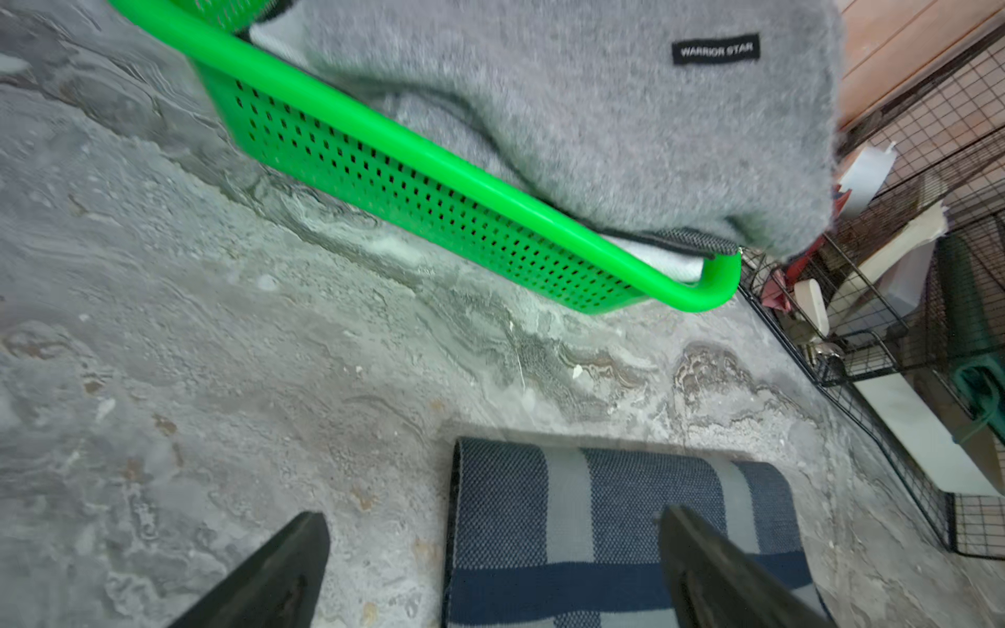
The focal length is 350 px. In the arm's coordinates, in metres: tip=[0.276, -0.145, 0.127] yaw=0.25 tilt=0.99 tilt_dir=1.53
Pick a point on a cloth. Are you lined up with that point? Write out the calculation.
Cloth: at (553, 552)
Where the gripper would land, going straight down: (408, 513)
Offset right in the image ≈ 0.081 m
Offset up in the image ≈ -0.019 m
Image right, in the arm's axes = (cos(yaw), sin(yaw)) = (cos(0.25), sin(0.25)) = (0.969, 0.247)
Image up, in the arm's axes = (-sin(yaw), cos(yaw)) = (-0.247, 0.969)
Move = offset right × image right + offset up × image up = 0.081 × (0.969, 0.247) + (-0.019) × (-0.247, 0.969) = (0.083, 0.002) m
Goal = tip + move = (0.276, -0.145) + (0.083, 0.002) = (0.359, -0.143) m
Distance to move = √(0.083² + 0.002²) = 0.083 m
Lined up (within 0.02 m)? 0.083 ≥ 0.02, so no
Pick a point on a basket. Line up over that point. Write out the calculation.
Basket: at (294, 123)
Where the gripper would land, going straight down: (408, 513)
Offset right in the image ≈ -0.088 m
Offset up in the image ≈ 0.164 m
Image right, in the arm's axes = (cos(yaw), sin(yaw)) = (cos(0.25), sin(0.25)) = (0.969, 0.247)
Image up, in the arm's axes = (-sin(yaw), cos(yaw)) = (-0.247, 0.969)
Move = offset right × image right + offset up × image up = -0.088 × (0.969, 0.247) + 0.164 × (-0.247, 0.969) = (-0.126, 0.137) m
Goal = tip + move = (0.276, -0.145) + (-0.126, 0.137) = (0.150, -0.008) m
Distance to move = √((-0.126)² + 0.137²) = 0.186 m
Lined up already (within 0.02 m)? 0.186 ≥ 0.02, so no
